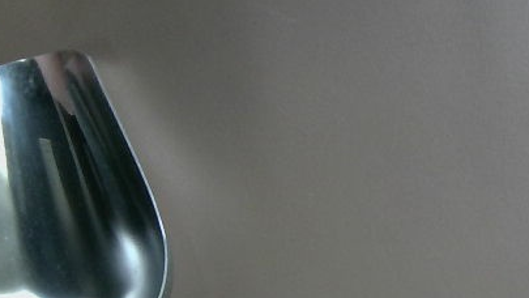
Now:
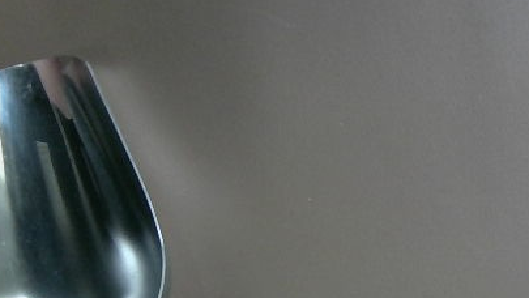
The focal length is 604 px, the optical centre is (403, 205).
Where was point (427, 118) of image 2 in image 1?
[428, 112]
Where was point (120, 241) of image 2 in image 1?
[123, 235]
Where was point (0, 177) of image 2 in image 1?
[2, 172]
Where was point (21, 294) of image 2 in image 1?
[24, 289]
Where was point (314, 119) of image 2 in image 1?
[315, 114]
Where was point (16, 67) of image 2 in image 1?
[18, 62]
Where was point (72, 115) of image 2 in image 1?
[74, 110]
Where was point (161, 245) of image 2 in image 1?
[163, 239]
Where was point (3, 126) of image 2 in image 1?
[5, 121]
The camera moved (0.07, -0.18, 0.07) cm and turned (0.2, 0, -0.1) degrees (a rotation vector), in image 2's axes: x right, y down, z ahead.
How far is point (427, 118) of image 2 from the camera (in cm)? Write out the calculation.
Match in image 1: (428, 112)
Lens distortion: small
Corrected for the turn = (428, 112) rotated by (-0.2, 0, 0.1) degrees = (428, 114)
Disparity in y = 114 - 118 = -4 px, too small to triangulate
Estimated depth ≈ 29.1 cm
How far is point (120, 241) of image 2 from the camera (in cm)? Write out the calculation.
Match in image 1: (123, 235)
Lens distortion: small
Corrected for the turn = (123, 235) rotated by (-0.2, 0, 0.1) degrees = (123, 237)
Disparity in y = 237 - 241 = -4 px, too small to triangulate
Estimated depth ≈ 26.0 cm
